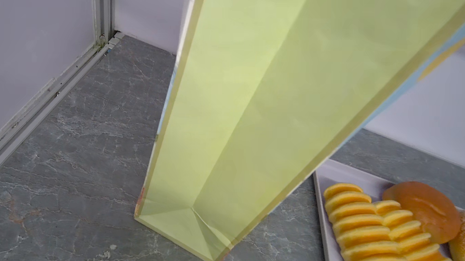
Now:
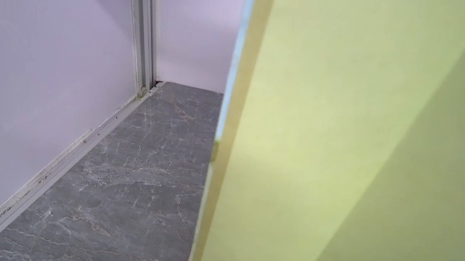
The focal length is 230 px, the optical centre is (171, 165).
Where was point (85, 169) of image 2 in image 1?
[59, 120]
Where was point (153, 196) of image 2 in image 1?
[117, 145]
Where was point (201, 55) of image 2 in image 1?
[157, 13]
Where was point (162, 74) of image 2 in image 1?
[119, 24]
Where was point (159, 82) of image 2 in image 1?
[117, 32]
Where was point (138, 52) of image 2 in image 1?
[97, 0]
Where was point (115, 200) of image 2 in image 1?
[87, 147]
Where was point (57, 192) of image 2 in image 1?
[38, 139]
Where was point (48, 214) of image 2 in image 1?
[35, 156]
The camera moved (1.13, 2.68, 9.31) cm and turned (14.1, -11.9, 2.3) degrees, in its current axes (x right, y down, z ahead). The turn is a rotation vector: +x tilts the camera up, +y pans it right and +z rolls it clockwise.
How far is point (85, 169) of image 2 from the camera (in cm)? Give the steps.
Same point in image 1: (59, 120)
Lens distortion: small
Corrected for the turn = (59, 120) rotated by (-14.1, 11.9, -2.3) degrees = (114, 182)
Shift in x = 114 − 85 = 29 px
Pixels from centre = 114 − 171 = -57 px
Depth = (focal length × move right − pixels from centre × move ahead) ÷ shift = (230 × 1.13 − (-57) × 9.31) ÷ 29 = (259.9 − (-530.67)) ÷ 29 = 790.57 ÷ 29 = 27.3 cm
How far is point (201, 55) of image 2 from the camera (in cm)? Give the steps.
Same point in image 1: (157, 13)
Lens distortion: small, but non-square pixels can throw off triangulation
Depth ≈ 44.9 cm
